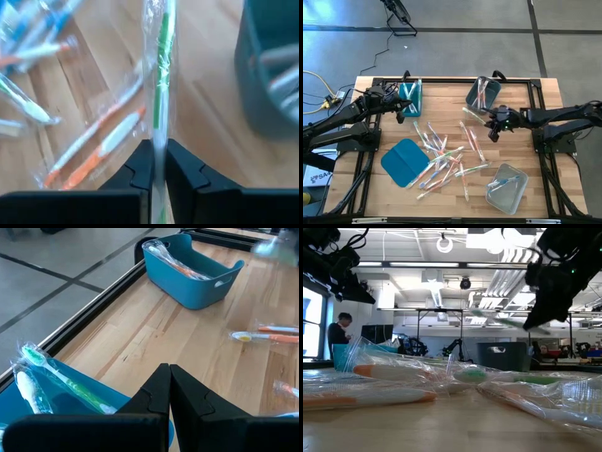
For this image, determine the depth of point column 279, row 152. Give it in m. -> Maybe 0.196 m.
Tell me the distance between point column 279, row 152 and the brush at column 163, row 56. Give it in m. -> Around 0.165 m, point to point.
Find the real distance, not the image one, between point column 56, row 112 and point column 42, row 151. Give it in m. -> About 0.047 m.
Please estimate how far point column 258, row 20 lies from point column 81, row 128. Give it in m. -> That's roughly 0.219 m.
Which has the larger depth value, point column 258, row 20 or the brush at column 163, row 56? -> Point column 258, row 20 is further away.
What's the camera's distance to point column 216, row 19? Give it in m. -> About 0.264 m.
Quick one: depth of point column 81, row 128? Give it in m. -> It's roughly 0.225 m from the lens.
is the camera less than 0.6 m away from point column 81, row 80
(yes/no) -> yes
